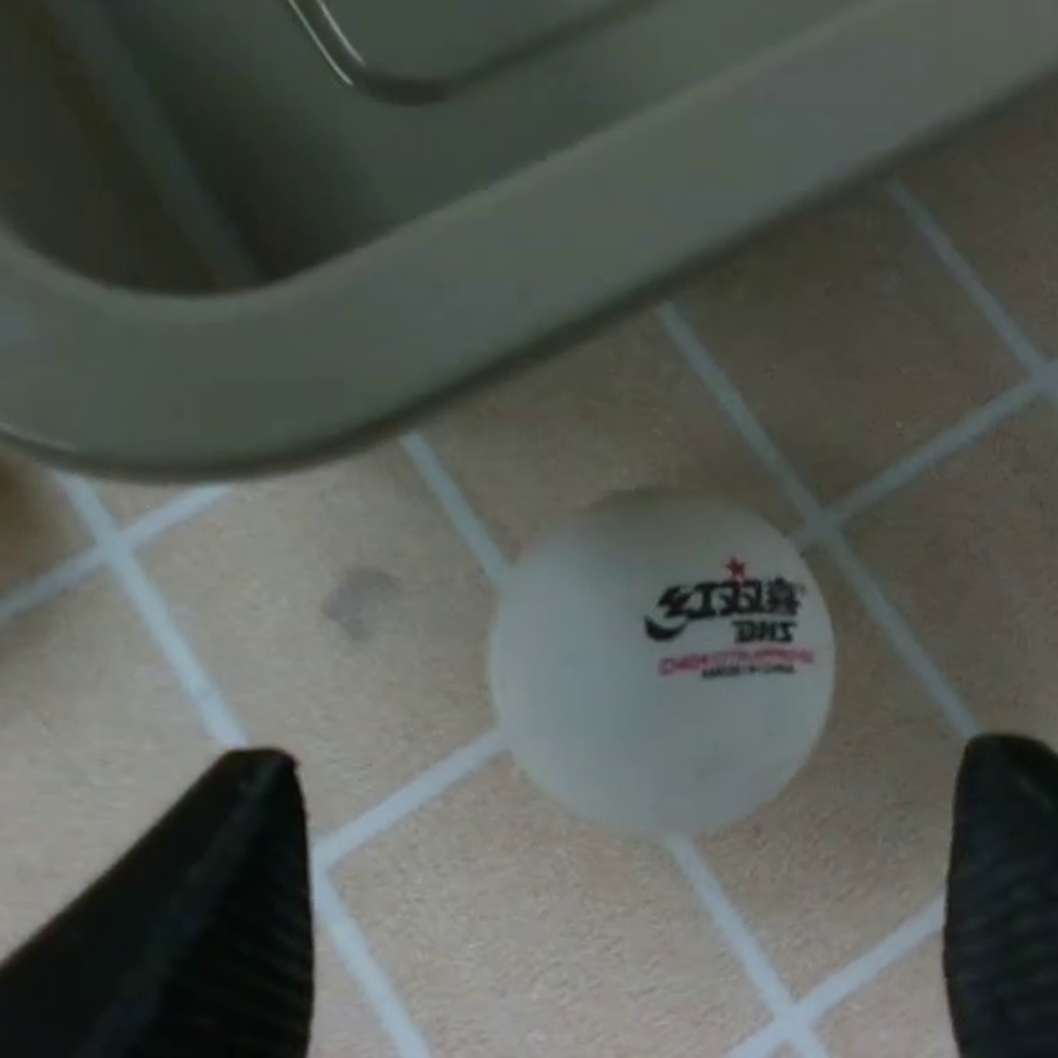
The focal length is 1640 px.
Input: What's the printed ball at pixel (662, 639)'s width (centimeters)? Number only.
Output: 3.9
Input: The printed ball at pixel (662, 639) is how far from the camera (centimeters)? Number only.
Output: 17.4
